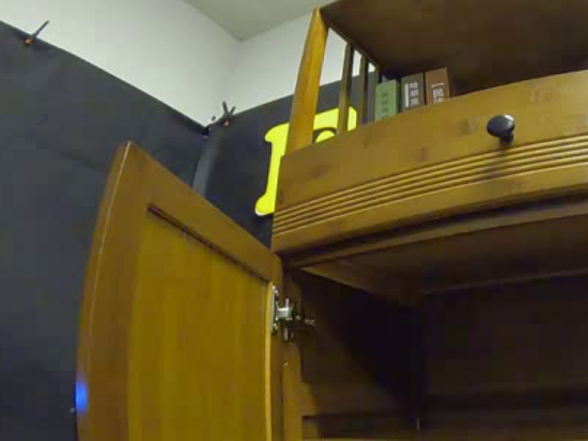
Prompt: Work out how far the dark knob at (499, 124) is from the camera's viewpoint. A rough figure will do.
Response: about 39 cm

Prompt: please estimate depth for point (118, 62)
A rough figure will do.
Response: about 186 cm

Prompt: how much behind point (105, 243) is point (393, 342)
A rough figure will do.
Response: about 40 cm

Prompt: Please give distance of point (547, 16) from the dark knob at (499, 124). A rough figure will do.
Response: about 54 cm

Prompt: What's the distance to point (294, 209) from the camera position? A rough figure will do.
Response: about 54 cm

Prompt: How far is point (118, 62) to point (393, 342)? A rough figure will do.
Response: about 183 cm

Prompt: Estimate the camera's range to point (180, 386). A rough figure will do.
Response: about 33 cm

